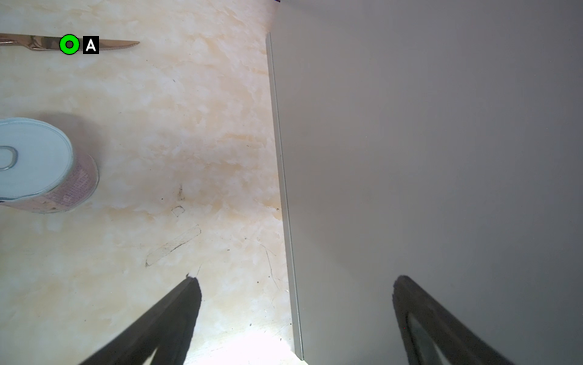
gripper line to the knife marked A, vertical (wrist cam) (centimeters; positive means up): +11.0
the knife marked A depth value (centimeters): 27.7
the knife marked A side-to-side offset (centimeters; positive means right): -30.4
